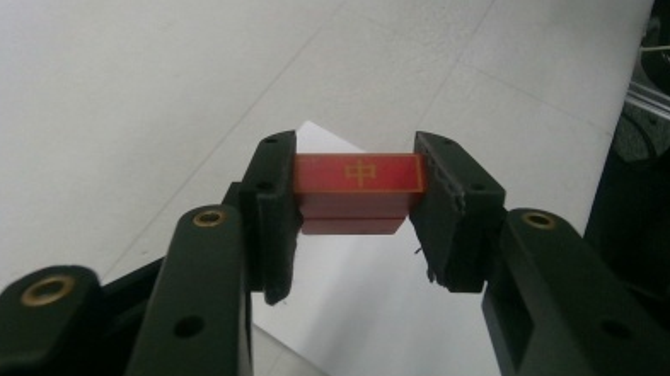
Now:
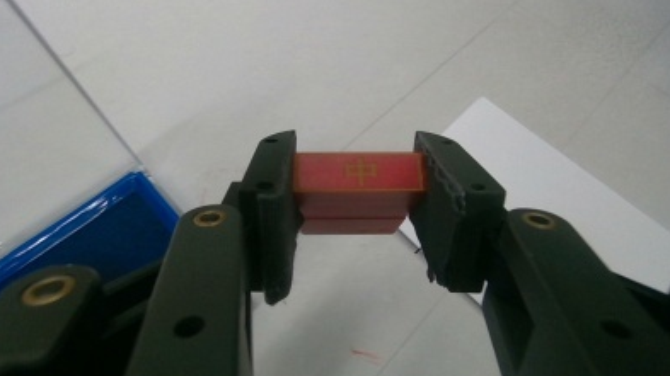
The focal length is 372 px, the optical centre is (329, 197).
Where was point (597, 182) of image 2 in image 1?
hidden
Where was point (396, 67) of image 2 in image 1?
[214, 104]
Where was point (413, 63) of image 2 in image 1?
[233, 97]
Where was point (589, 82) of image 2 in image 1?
[419, 80]
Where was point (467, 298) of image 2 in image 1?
[304, 354]
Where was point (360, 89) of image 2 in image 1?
[175, 139]
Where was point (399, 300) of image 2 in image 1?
hidden
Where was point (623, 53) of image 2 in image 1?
[451, 42]
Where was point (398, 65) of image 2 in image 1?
[216, 102]
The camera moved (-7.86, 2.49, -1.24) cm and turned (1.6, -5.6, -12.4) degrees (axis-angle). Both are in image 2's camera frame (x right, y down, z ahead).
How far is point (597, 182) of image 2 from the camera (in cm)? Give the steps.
Match in image 1: hidden, so can't triangulate
Depth by eye ≈ 21.2 cm
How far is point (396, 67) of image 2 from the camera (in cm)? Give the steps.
Match in image 1: (214, 104)
Lens distortion: small
Without the rotation = (214, 104) rotated by (-1.6, 5.6, 12.4) degrees = (274, 99)
Shift in x = 274 − 396 = -122 px
Pixels from centre = 274 − 329 = -55 px
Depth = (focal length × move right − pixels from centre × move ahead) ÷ shift = (372 × (-7.86) − (-55) × (-1.24)) ÷ (-122) = (-2923.92 − 68.2) ÷ (-122) = -2992.12 ÷ (-122) = 24.5 cm
